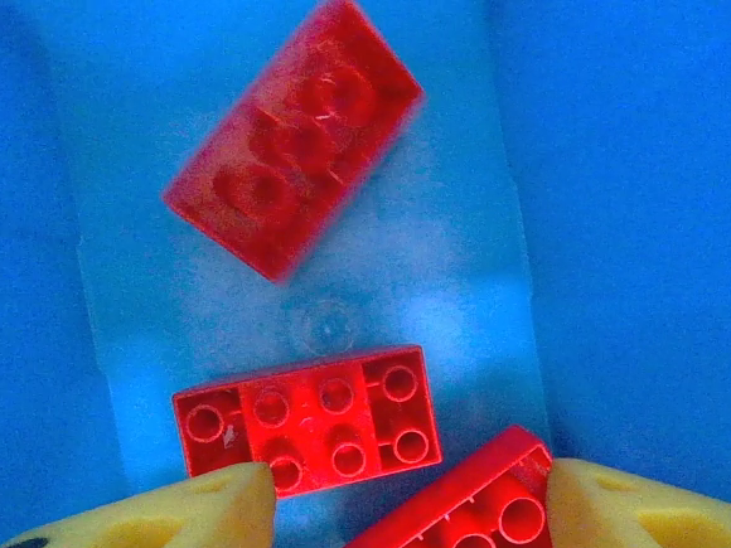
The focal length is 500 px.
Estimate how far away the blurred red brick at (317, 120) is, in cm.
12.6
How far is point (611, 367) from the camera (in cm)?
11.5
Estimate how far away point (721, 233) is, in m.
0.08
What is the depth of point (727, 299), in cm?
7.8
